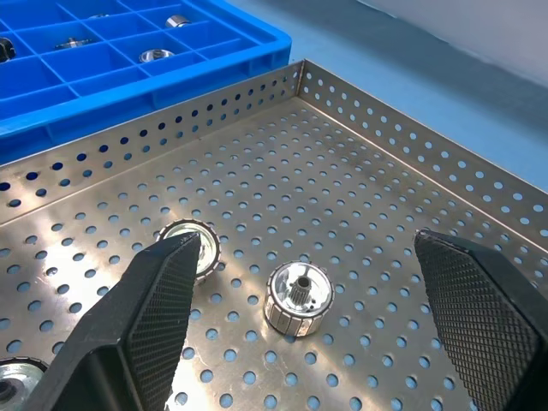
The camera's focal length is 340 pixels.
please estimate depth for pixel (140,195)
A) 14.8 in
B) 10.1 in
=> B
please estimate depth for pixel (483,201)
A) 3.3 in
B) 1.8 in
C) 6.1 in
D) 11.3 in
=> D
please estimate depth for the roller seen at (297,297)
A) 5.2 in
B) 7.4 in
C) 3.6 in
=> B
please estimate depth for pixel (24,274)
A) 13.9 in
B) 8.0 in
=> B
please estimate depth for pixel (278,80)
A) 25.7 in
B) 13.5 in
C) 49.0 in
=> B
